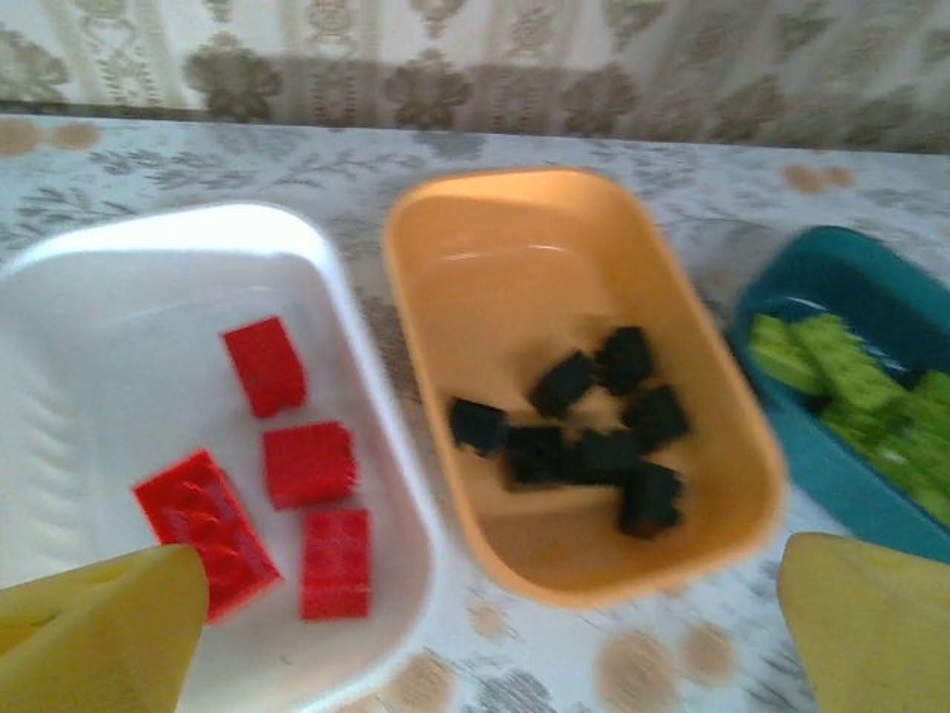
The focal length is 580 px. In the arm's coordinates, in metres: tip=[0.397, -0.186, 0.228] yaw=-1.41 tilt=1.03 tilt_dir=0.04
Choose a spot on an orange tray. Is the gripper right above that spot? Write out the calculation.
Orange tray: at (713, 386)
Spot straight below the gripper: (407, 670)
Offset right in the image ≈ 0.154 m
Offset up in the image ≈ 0.132 m
Image right, in the arm's axes = (cos(yaw), sin(yaw)) = (cos(-1.41), sin(-1.41)) = (0.160, -0.987)
Image up, in the arm's axes = (-sin(yaw), cos(yaw)) = (0.987, 0.160)
Move = offset right · image right + offset up · image up = 0.154 · (0.160, -0.987) + 0.132 · (0.987, 0.160) = (0.155, -0.131) m
Goal = tip + move = (0.397, -0.186) + (0.155, -0.131) = (0.552, -0.317) m
Length of the move = √(0.155² + (-0.131)²) = 0.203 m
Lined up (within 0.02 m)? 0.203 ≥ 0.02, so no
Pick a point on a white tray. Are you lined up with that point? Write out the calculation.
White tray: at (349, 297)
Spot straight below the gripper: (407, 670)
Offset right in the image ≈ -0.043 m
Offset up in the image ≈ 0.160 m
Image right, in the arm's axes = (cos(yaw), sin(yaw)) = (cos(-1.41), sin(-1.41)) = (0.160, -0.987)
Image up, in the arm's axes = (-sin(yaw), cos(yaw)) = (0.987, 0.160)
Move = offset right · image right + offset up · image up = -0.043 · (0.160, -0.987) + 0.160 · (0.987, 0.160) = (0.151, 0.068) m
Goal = tip + move = (0.397, -0.186) + (0.151, 0.068) = (0.548, -0.118) m
Length of the move = √(0.151² + 0.068²) = 0.166 m
Lined up (within 0.02 m)? 0.166 ≥ 0.02, so no
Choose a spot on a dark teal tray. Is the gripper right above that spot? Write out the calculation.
Dark teal tray: at (831, 268)
Spot straight below the gripper: (407, 670)
Offset right in the image ≈ 0.273 m
Offset up in the image ≈ 0.240 m
Image right, in the arm's axes = (cos(yaw), sin(yaw)) = (cos(-1.41), sin(-1.41)) = (0.160, -0.987)
Image up, in the arm's axes = (-sin(yaw), cos(yaw)) = (0.987, 0.160)
Move = offset right · image right + offset up · image up = 0.273 · (0.160, -0.987) + 0.240 · (0.987, 0.160) = (0.281, -0.231) m
Goal = tip + move = (0.397, -0.186) + (0.281, -0.231) = (0.678, -0.417) m
Length of the move = √(0.281² + (-0.231)²) = 0.364 m
Lined up (within 0.02 m)? 0.364 ≥ 0.02, so no
